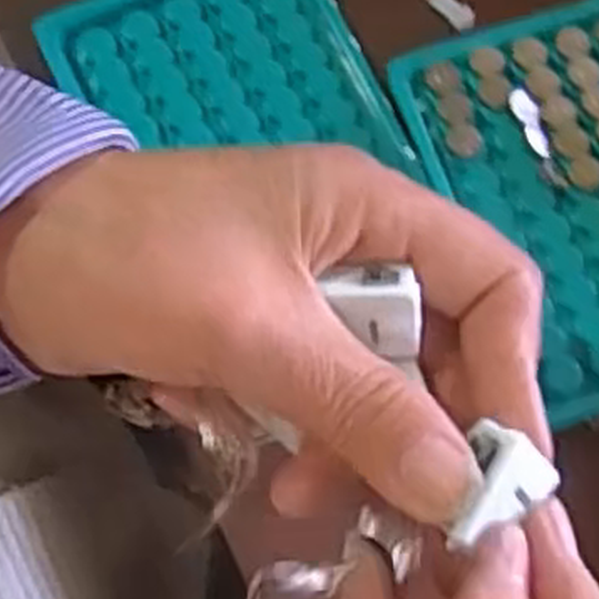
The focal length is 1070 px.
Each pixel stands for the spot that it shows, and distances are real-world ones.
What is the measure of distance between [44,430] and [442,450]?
223 millimetres

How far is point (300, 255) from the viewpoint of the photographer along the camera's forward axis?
236 mm

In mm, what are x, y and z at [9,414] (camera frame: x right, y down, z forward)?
(-104, 41, 396)

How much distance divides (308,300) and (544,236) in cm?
14.2

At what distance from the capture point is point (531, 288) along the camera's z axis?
0.812 feet

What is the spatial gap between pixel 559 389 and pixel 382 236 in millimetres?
121

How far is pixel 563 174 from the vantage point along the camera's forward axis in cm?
35.4

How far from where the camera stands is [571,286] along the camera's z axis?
1.135 ft

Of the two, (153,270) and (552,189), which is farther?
(552,189)

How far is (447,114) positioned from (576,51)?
2.01 inches

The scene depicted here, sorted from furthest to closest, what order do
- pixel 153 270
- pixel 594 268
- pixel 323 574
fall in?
pixel 594 268
pixel 323 574
pixel 153 270

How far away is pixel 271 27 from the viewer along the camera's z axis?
376mm

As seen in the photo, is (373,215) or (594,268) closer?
(373,215)

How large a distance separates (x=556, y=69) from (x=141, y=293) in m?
0.194

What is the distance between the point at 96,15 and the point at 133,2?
1.3 cm

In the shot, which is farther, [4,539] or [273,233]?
[4,539]

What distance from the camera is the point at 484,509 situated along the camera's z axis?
0.222 m

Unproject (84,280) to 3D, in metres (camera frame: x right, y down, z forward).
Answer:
(-0.045, -0.004, 0.232)

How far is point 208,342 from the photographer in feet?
0.746

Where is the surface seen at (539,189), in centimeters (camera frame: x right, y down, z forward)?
(8.0, -3.7, 35.4)

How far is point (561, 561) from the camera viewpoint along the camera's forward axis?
22.3cm

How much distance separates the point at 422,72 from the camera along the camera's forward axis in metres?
0.359

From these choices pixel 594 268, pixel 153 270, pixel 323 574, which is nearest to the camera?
pixel 153 270
